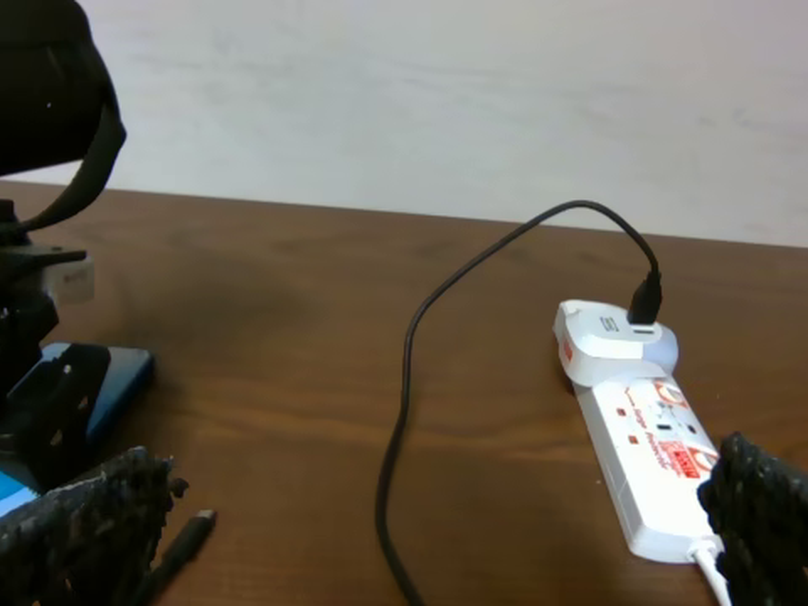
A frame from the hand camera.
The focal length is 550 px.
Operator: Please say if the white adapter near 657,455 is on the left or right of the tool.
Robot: right
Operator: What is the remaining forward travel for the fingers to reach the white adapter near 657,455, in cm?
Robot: 16.2 cm
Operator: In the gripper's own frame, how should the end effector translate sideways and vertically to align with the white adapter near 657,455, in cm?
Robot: right by 12.4 cm, down by 12.7 cm
